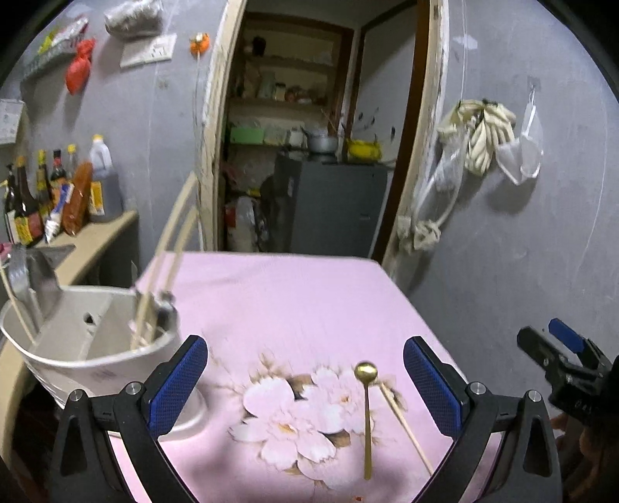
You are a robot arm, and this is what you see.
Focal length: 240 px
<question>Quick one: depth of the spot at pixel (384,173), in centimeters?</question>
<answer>113.2</answer>
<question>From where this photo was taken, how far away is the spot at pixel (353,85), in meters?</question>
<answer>1.397</answer>
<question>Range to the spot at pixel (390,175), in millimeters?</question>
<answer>1136</answer>
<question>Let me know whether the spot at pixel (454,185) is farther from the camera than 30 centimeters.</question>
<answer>yes</answer>
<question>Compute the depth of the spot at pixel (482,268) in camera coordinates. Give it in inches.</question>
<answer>24.5</answer>
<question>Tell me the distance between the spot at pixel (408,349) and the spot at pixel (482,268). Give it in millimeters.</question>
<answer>745</answer>
